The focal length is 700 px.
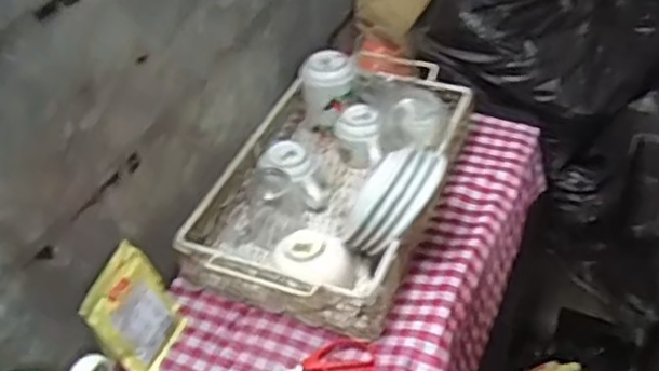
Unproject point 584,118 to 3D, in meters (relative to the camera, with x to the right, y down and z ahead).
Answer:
(0.375, -0.099, 1.025)

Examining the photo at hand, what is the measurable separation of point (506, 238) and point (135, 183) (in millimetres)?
485

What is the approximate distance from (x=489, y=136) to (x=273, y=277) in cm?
42.2

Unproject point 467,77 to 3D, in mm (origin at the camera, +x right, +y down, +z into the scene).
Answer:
(205, -162, 1041)

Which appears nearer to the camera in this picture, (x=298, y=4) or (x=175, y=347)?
(x=175, y=347)

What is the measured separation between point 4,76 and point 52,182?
115mm

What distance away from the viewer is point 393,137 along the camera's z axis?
91.4 centimetres

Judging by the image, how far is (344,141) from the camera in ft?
3.218

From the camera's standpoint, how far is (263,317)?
0.811 meters

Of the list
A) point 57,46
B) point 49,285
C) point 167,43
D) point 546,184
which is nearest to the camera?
point 57,46

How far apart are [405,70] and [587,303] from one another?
0.607 m

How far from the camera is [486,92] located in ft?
3.395

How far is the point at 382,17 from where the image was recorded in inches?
46.04

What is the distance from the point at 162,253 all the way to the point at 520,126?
0.540 metres

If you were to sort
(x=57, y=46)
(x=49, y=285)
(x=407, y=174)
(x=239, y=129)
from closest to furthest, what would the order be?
(x=57, y=46), (x=49, y=285), (x=407, y=174), (x=239, y=129)

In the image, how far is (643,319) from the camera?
1.107 metres

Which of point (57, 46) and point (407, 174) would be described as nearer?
point (57, 46)

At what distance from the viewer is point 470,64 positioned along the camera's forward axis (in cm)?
103.4

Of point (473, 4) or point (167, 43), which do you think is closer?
point (167, 43)

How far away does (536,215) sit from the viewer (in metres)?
1.141

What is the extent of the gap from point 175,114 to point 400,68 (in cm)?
35.6

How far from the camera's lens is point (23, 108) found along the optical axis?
597 millimetres

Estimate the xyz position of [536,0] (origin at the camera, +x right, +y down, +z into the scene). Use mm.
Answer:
(308, -276, 1042)
